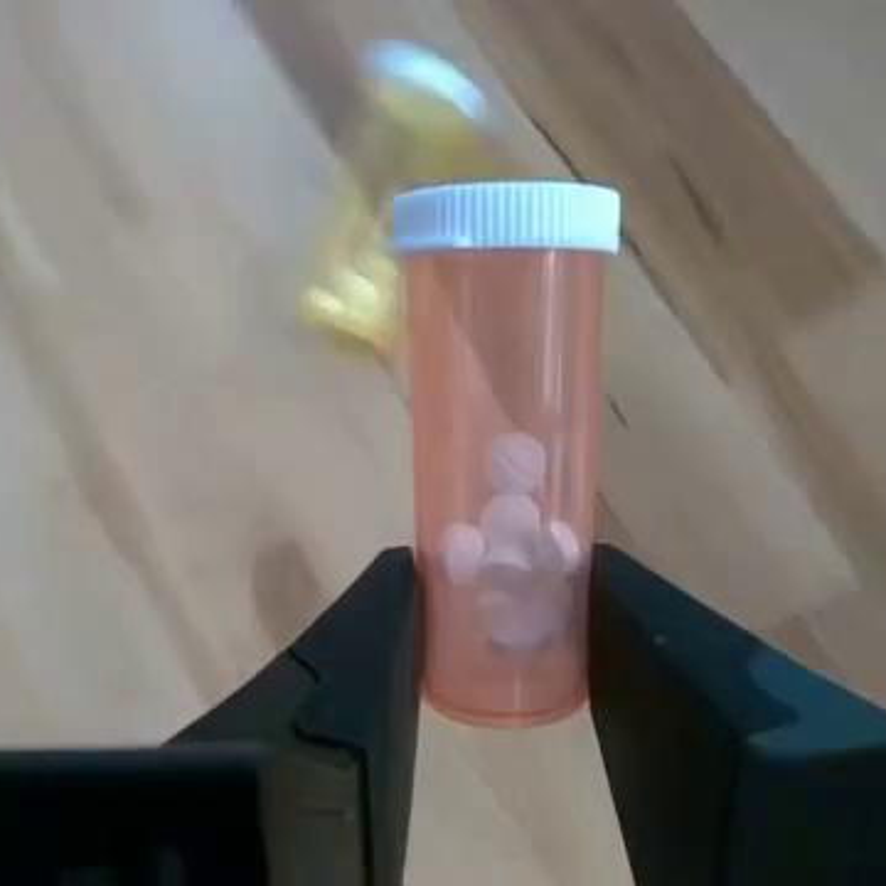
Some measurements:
1. From where the camera stands, is the yellow bottle seen at (422, 143) or the pink medicine bottle seen at (503, 244) closer?
pink medicine bottle
2. Let me know the length of the pink medicine bottle seen at (503, 244). In centimetres, please. Number only.
6.2
3. For my lab report, what is the width of the pink medicine bottle seen at (503, 244)? In centimetres, please. Number only.
2.2
4. What is the true 3D distance from the pink medicine bottle seen at (503, 244) to the yellow bottle seen at (422, 143)? In centimetres, please. Number only.
10.6
